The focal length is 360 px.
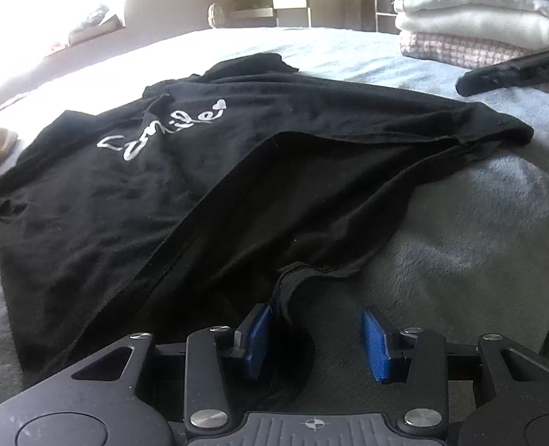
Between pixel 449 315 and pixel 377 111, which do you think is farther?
pixel 377 111

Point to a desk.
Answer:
(296, 1)

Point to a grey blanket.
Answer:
[484,211]

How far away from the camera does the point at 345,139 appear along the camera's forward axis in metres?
0.276

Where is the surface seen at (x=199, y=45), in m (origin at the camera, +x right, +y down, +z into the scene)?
(-0.240, -0.536, 0.992)

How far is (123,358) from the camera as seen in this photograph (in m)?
0.088

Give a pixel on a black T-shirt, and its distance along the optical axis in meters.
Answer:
(199, 182), 0.265 meters

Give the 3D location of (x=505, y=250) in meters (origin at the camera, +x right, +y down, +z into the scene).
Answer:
(0.140, 0.016, 0.187)

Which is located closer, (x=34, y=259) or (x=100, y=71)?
(x=34, y=259)

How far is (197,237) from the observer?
0.662 feet

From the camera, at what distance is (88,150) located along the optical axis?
0.365 m

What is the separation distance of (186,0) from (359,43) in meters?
1.858

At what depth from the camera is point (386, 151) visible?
258 millimetres

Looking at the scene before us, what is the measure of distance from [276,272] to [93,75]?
1115 mm

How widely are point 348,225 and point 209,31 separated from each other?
1.549 metres

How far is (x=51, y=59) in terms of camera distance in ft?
5.771

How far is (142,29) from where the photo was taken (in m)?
1.971

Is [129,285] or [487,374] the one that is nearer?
[487,374]

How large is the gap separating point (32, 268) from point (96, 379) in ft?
0.594

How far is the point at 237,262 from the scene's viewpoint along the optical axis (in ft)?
0.606
